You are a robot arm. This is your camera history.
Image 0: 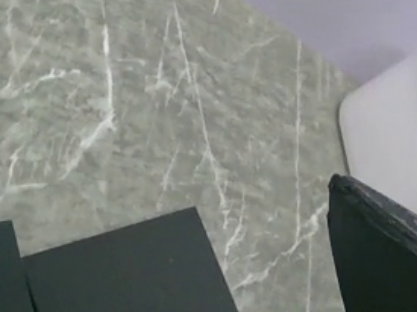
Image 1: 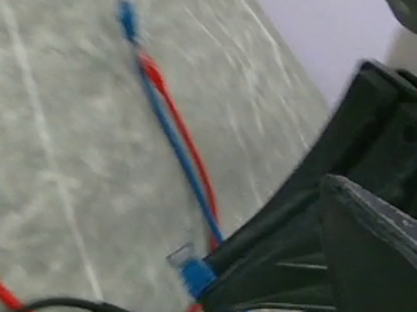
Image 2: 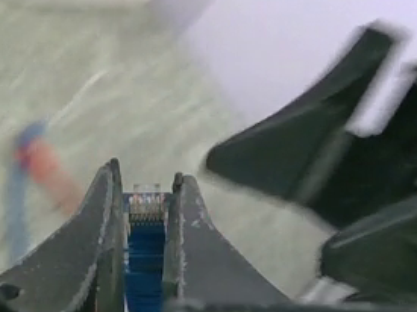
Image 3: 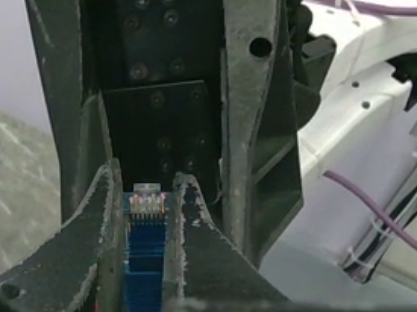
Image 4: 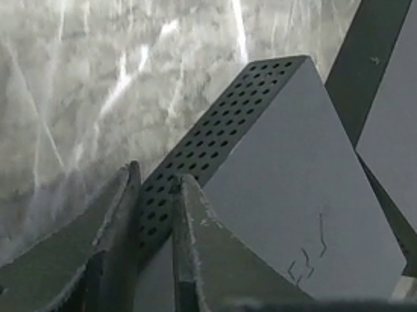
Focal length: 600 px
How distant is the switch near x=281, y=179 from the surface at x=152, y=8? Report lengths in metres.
0.064 metres or so.
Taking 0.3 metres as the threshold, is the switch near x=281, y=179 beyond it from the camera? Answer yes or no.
no
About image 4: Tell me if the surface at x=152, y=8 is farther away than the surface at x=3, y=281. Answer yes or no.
yes
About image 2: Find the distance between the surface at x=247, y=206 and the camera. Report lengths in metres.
0.700 metres or so.
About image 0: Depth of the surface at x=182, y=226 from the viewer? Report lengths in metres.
Estimated at 0.430 metres.
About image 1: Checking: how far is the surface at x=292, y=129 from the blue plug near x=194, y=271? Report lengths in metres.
About 0.435 metres.
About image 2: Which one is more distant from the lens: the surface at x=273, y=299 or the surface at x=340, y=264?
The surface at x=340, y=264.
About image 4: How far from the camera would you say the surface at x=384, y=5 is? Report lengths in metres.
Maybe 0.251 metres.
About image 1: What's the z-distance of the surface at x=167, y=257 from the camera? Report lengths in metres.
0.441 metres.
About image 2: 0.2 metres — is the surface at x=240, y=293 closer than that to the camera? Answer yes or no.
yes
